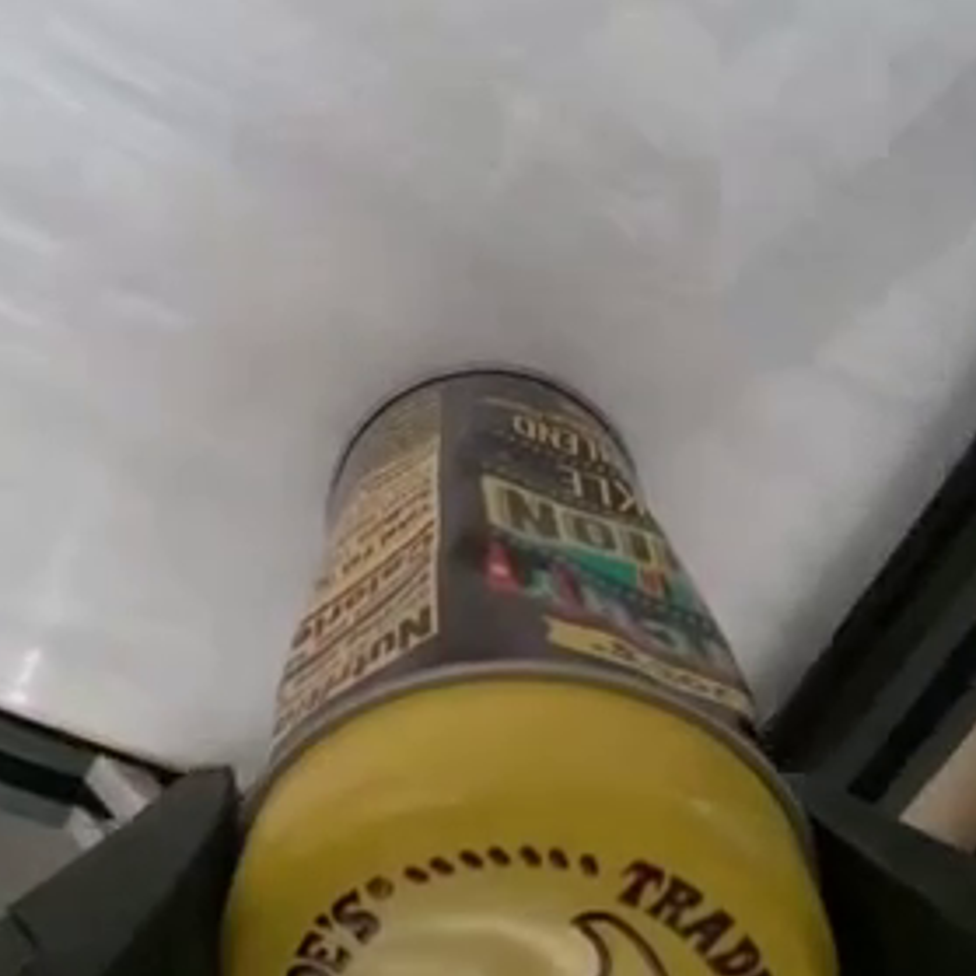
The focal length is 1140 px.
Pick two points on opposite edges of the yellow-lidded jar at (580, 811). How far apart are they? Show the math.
Real size ≈ 4.2 cm
Edge pixels: (270, 752), (813, 856)
Apparent size = √((813 - 270)² + (856 - 752)²) = 553 px
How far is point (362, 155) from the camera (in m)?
0.159
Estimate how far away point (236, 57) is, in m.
0.153
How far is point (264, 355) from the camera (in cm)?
17.3
